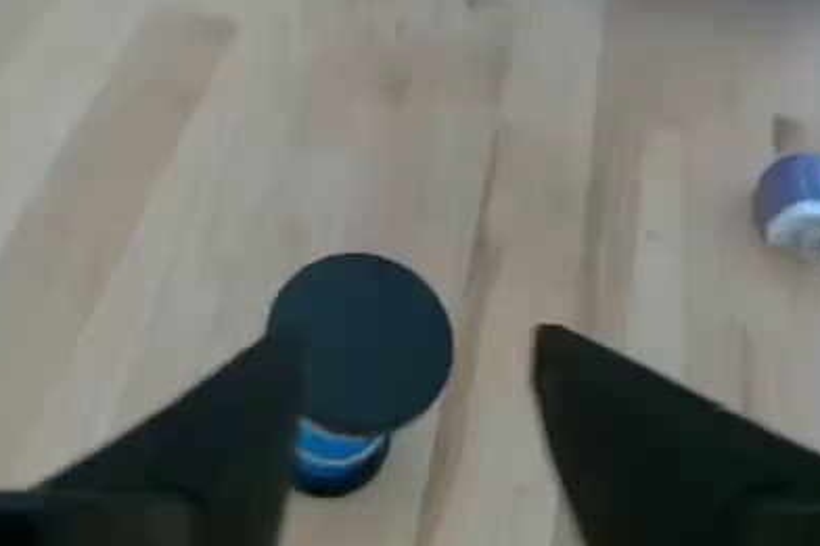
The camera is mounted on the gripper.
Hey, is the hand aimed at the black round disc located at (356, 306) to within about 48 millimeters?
Yes.
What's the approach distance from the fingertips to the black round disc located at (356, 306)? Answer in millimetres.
Roughly 51 millimeters.
